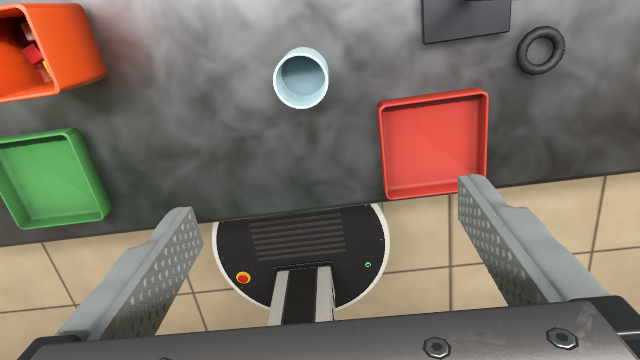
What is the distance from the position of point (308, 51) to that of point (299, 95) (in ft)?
0.198

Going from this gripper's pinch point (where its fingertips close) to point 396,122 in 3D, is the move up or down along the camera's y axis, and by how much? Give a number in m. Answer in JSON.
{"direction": "up", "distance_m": 0.082}

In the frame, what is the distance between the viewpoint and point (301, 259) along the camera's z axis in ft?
4.113

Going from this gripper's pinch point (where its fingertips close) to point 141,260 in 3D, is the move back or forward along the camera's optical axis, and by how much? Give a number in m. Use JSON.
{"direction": "back", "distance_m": 0.035}

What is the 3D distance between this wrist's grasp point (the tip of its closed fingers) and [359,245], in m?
1.086

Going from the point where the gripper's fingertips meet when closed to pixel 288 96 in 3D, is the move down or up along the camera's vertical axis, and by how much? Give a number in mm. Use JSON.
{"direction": "up", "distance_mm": 105}

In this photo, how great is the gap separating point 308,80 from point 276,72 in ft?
0.203

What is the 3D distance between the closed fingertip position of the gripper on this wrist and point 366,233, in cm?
106.4

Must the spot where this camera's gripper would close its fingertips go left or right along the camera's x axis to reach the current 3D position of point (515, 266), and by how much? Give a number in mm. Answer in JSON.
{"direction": "right", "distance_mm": 52}

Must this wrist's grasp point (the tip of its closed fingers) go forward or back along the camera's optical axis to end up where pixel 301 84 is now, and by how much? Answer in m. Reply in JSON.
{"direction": "forward", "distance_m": 0.277}

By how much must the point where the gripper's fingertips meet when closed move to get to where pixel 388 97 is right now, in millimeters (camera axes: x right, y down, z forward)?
(78, -110, 284)

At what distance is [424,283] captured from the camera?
5.317 feet

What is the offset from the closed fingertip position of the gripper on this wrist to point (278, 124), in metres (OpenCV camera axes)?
(-0.052, -0.081, 0.300)

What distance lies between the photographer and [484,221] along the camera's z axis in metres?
0.128

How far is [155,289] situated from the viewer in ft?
0.422

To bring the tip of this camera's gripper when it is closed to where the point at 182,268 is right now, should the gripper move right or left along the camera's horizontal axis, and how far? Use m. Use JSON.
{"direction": "left", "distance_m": 0.055}

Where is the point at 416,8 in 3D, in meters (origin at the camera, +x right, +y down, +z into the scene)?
(0.102, -0.182, 0.408)

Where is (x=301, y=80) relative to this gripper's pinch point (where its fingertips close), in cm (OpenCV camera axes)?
(-2.3, -12.7, 27.5)

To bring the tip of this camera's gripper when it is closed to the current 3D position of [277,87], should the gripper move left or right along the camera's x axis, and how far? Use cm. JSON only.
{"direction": "left", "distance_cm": 4.6}

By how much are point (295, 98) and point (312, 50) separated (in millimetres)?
54
